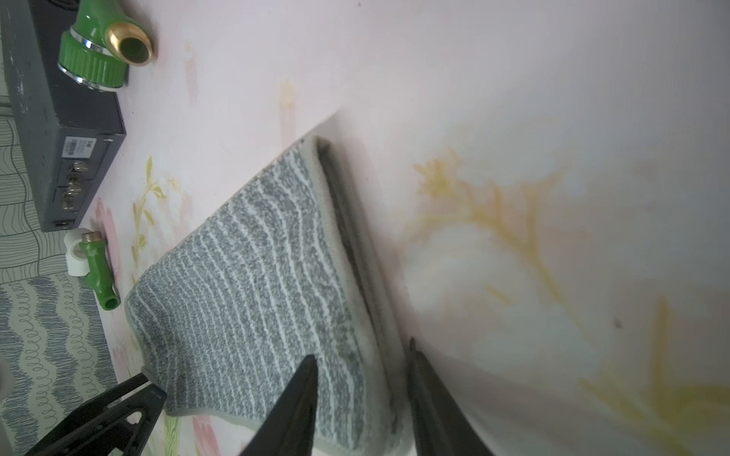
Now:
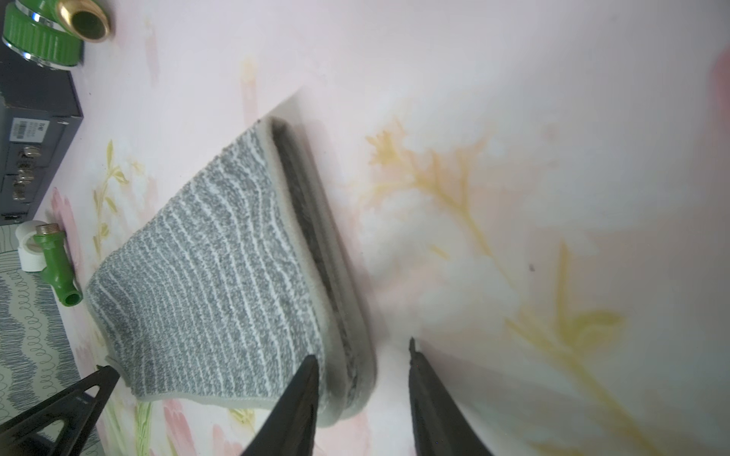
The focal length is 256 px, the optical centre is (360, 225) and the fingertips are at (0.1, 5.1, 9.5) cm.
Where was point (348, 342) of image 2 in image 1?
[390, 382]
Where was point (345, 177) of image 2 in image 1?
[388, 206]
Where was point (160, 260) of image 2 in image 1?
[195, 277]
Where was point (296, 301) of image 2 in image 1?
[332, 329]
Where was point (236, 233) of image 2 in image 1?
[272, 254]
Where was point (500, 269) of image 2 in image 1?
[575, 321]
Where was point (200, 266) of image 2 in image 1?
[235, 286]
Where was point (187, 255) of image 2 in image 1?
[222, 274]
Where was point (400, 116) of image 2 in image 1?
[455, 146]
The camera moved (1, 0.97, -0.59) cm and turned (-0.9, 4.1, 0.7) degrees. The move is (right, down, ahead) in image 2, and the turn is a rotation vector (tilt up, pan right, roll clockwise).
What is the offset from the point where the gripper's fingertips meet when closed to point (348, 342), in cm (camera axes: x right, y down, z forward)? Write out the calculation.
In image 1: (390, 382)
Lens distortion: small
Corrected for the turn = (390, 382) rotated by (0.9, -4.1, -0.7) degrees = (373, 375)
Disparity in y = 375 - 342 = 33 px
Pixels from centre = 375 - 225 = 150 px
Depth = (focal length × move down - pixels from centre × move ahead) / disparity = (256 × 0.97 - 150 × (-0.59)) / 33 = (248.32 - (-88.5)) / 33 = 336.82 / 33 = 10.2 cm
Right of the camera ≈ -0.5 cm
Down from the camera ≈ 4.4 cm
Offset = (right, down, depth) - fingertips = (-0.5, 4.4, 10.2) - (0.1, 5.1, 9.5) = (-0.6, -0.7, 0.7) cm
Between the fingers? maybe
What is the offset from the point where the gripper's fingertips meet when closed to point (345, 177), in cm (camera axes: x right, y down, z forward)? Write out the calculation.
In image 1: (388, 206)
Lens distortion: small
Corrected for the turn = (388, 206) rotated by (0.9, -4.1, -0.7) degrees = (369, 202)
Disparity in y = 202 - 177 = 25 px
Pixels from centre = 202 - 225 = -23 px
Depth = (focal length × move down - pixels from centre × move ahead) / disparity = (256 × 0.97 - (-23) × (-0.59)) / 25 = (248.32 - 13.57) / 25 = 234.75 / 25 = 9.4 cm
Right of the camera ≈ -0.6 cm
Down from the camera ≈ -1.6 cm
Offset = (right, down, depth) - fingertips = (-0.6, -1.6, 9.4) - (0.1, 5.1, 9.5) = (-0.7, -6.7, -0.1) cm
Between the fingers? no
